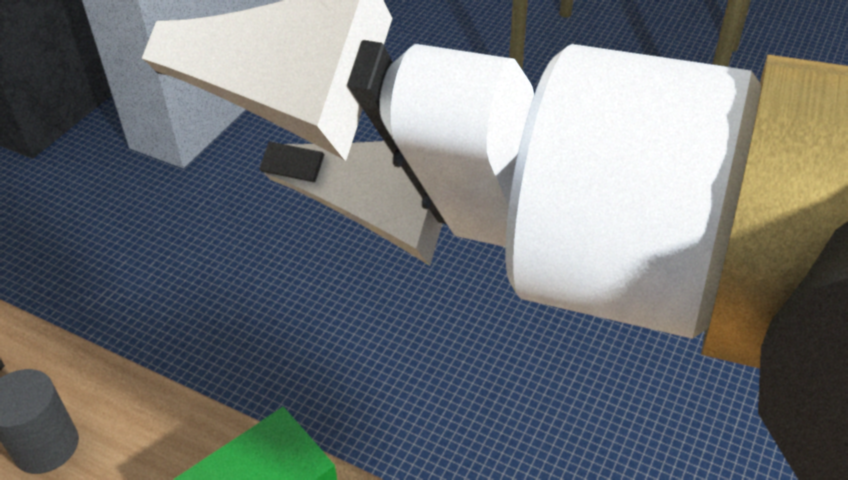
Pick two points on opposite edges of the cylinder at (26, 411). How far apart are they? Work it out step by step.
True size ≈ 6.5 cm
Opposite edges: (8, 374), (55, 468)
Apparent size = √((55 - 8)² + (468 - 374)²) = 105 px
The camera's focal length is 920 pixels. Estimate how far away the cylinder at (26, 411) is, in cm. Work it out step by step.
Distance from the camera = focal length · true size / apparent size = 920 · 6.5 / 105 = 57.0 cm
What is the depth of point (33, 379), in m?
0.551
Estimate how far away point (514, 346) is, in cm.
146.2
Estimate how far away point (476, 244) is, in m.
1.621
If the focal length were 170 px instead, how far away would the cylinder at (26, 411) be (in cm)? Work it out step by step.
Distance from the camera = focal length · true size / apparent size = 170 · 6.5 / 105 = 10.5 cm
